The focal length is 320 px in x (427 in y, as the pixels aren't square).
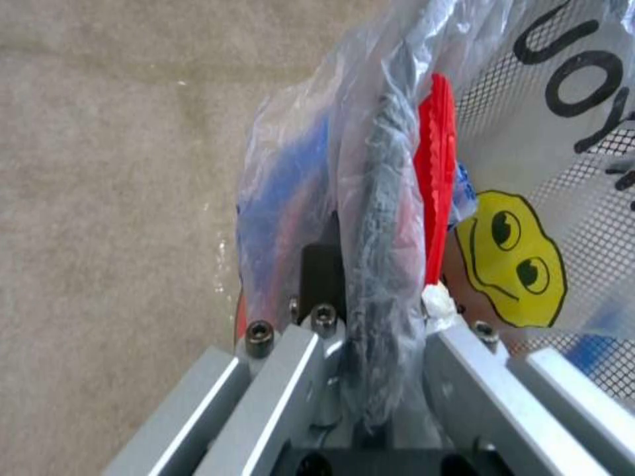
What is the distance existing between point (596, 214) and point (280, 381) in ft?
0.624

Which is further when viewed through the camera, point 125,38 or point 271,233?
point 125,38

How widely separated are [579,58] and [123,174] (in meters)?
0.562

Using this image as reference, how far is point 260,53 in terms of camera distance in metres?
0.725

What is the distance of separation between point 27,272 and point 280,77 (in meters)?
0.516

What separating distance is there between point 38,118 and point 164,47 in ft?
0.772

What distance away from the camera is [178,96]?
605mm

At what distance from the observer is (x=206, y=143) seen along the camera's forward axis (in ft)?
1.925

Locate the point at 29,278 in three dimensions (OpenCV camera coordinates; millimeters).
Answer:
(-374, 44, 419)

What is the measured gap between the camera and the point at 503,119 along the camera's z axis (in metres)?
0.169

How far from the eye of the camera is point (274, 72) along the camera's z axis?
2.350ft

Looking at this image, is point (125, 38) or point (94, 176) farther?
point (125, 38)

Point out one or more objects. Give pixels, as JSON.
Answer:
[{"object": "slick plastic bag", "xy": [371, 131]}]

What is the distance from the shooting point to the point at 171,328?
45.4cm

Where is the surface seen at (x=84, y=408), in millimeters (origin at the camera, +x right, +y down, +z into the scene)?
(-282, 159, 389)

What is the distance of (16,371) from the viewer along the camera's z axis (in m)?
0.381

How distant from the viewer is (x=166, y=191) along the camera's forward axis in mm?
526
